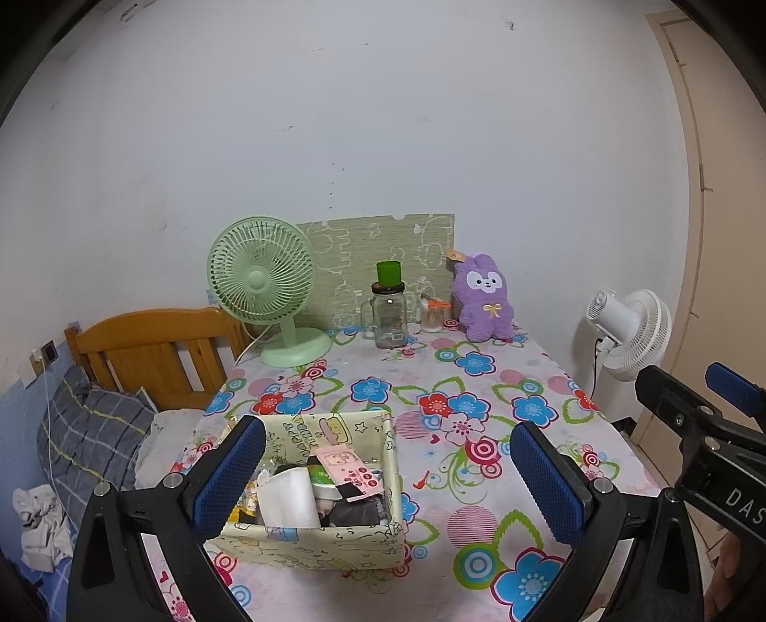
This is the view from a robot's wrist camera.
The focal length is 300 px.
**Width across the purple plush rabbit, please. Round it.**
about 14 cm

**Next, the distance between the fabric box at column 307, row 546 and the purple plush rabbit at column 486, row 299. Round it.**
about 60 cm

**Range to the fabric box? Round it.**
about 19 cm

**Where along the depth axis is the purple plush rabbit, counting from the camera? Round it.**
about 65 cm

